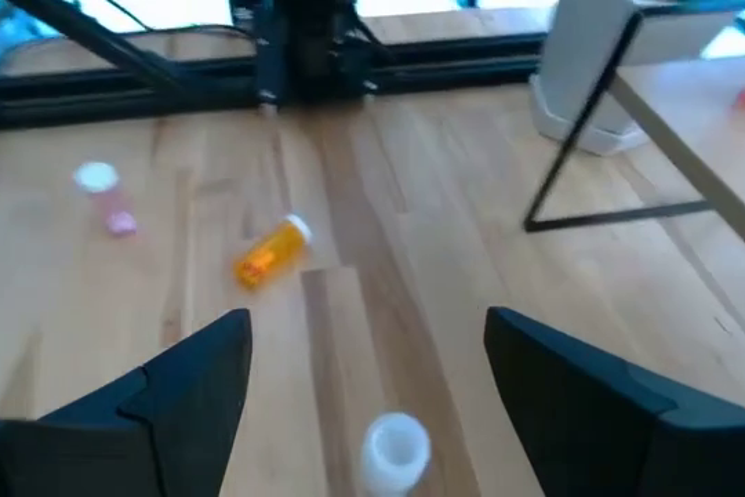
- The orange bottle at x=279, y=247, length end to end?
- 6.6 cm.
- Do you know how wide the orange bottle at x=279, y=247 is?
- 2.7 cm.
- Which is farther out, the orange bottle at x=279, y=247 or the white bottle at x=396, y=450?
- The orange bottle.
